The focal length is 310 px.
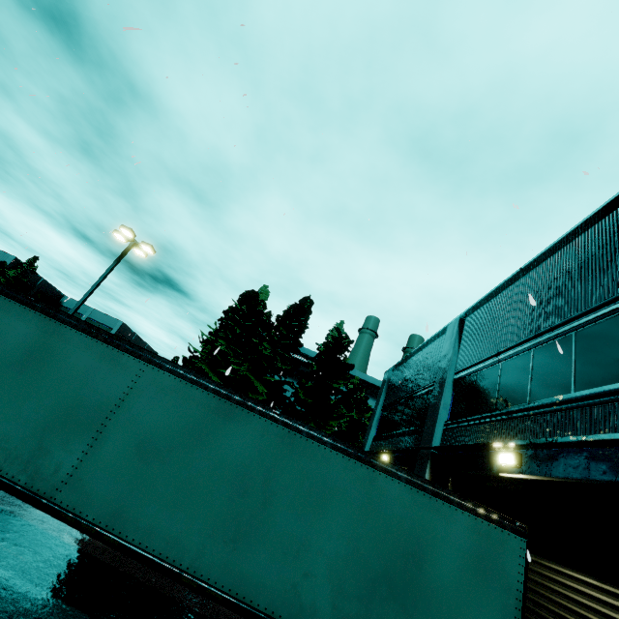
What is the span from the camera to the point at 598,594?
431 centimetres

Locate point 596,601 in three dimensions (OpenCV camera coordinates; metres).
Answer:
(3.98, 4.05, 4.30)

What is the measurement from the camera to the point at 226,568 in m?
4.36

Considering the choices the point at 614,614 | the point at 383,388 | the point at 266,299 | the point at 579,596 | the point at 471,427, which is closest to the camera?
the point at 614,614

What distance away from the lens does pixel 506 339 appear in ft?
28.0

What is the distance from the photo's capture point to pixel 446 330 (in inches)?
508

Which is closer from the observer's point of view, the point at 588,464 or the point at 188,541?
the point at 188,541

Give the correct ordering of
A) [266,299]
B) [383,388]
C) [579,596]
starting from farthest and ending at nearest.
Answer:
[266,299]
[383,388]
[579,596]

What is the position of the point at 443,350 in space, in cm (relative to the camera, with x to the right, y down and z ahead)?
(519, 159, 1198)

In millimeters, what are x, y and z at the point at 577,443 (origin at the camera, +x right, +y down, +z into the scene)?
(4370, 2181, 5039)

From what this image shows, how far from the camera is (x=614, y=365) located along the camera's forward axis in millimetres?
5309

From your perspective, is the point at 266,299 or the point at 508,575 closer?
the point at 508,575

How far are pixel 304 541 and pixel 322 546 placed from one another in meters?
0.28

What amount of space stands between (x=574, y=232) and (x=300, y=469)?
8.15 metres

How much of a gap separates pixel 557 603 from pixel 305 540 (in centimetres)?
404

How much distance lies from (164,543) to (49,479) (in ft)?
6.48

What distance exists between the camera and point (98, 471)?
470 cm

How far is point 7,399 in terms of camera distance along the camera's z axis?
4.98m

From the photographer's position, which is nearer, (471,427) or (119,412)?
(119,412)

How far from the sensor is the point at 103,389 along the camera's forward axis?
17.1ft

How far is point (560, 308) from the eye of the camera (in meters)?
6.99

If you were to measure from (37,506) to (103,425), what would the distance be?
1248 millimetres

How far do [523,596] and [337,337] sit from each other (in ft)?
79.3
